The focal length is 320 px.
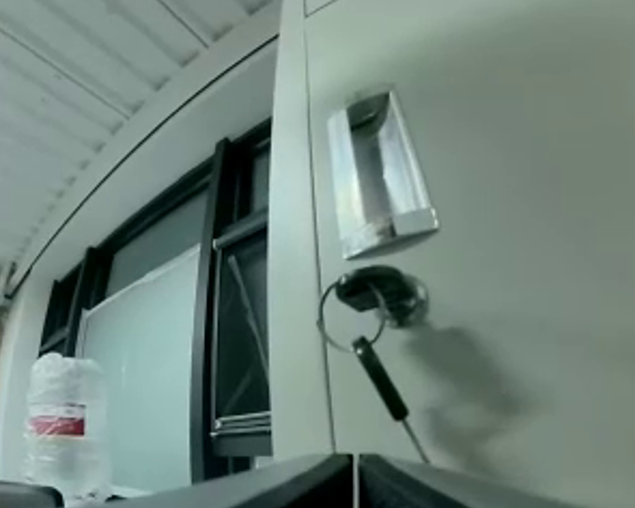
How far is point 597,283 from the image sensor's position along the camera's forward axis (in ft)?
0.276

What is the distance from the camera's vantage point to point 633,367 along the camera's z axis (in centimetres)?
6.8

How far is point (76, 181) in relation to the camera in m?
2.348

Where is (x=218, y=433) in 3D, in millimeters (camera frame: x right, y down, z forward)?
(-374, 645, 1068)

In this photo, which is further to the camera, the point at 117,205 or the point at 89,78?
the point at 117,205

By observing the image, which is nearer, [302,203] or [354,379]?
[354,379]

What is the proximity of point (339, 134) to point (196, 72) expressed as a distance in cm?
192.7

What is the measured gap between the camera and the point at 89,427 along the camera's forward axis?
0.884 metres

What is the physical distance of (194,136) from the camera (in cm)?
183.6

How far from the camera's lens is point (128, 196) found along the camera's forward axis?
7.215 feet

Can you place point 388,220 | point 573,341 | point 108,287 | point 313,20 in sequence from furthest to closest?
1. point 108,287
2. point 313,20
3. point 388,220
4. point 573,341

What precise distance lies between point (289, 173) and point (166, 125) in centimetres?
194.0

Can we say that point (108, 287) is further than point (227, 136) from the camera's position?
Yes

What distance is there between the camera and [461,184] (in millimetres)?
127

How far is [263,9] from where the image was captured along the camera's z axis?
152.9 centimetres

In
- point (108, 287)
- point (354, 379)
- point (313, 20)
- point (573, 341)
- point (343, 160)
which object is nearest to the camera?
point (573, 341)

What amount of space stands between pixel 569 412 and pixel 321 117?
0.197 m

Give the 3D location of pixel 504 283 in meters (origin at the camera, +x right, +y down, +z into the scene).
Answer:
(0.065, 0.009, 0.102)

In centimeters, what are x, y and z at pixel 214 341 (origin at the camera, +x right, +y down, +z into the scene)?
(-42.2, 34.5, 126.7)

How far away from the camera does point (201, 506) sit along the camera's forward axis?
2.47 inches

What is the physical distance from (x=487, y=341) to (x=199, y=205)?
2146 mm

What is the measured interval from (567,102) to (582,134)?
0.020 m

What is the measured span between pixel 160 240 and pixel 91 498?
170.0 cm
